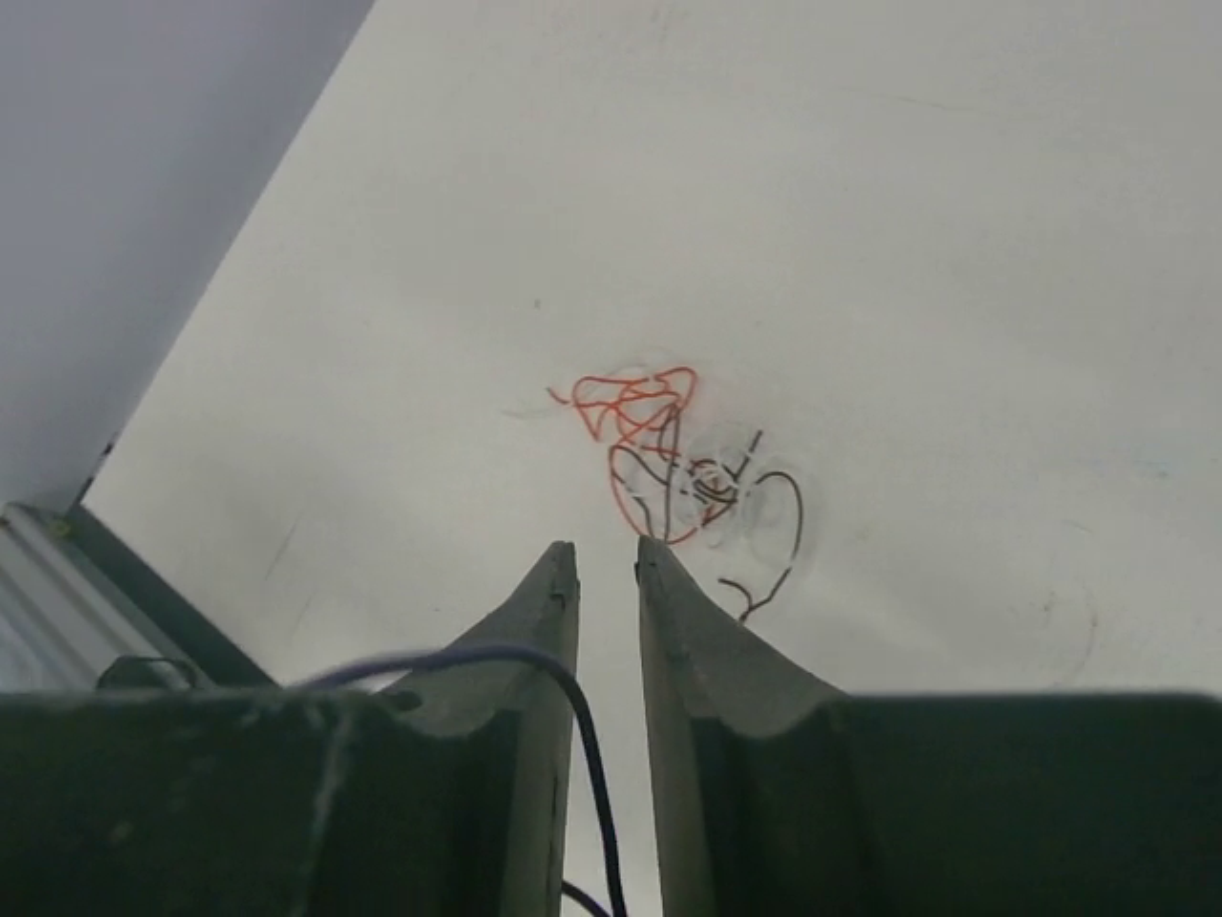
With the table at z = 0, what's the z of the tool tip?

8.3 inches

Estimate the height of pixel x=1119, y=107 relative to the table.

0.0 inches

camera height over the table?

13.6 inches

